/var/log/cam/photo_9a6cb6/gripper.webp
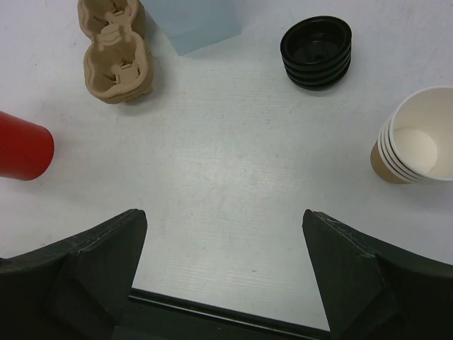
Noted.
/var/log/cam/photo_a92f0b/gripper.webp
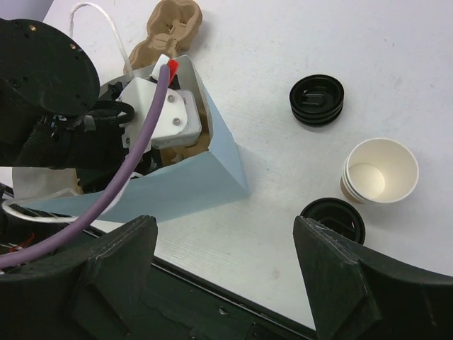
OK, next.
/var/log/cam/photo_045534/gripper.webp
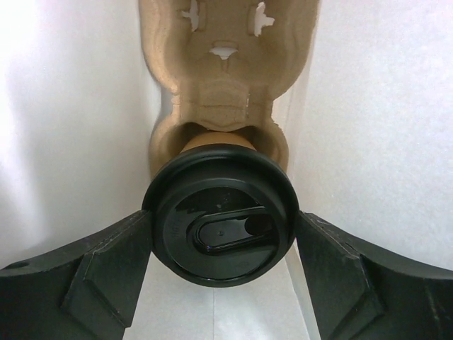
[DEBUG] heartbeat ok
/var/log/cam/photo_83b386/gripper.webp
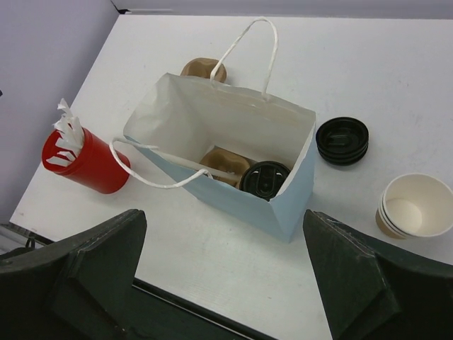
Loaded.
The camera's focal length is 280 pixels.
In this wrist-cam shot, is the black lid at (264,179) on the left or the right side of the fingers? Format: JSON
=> {"result": "right"}
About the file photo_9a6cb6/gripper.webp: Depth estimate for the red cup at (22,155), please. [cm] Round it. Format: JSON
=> {"result_cm": 45}
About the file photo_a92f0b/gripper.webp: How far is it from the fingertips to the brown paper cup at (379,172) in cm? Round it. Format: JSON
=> {"result_cm": 38}
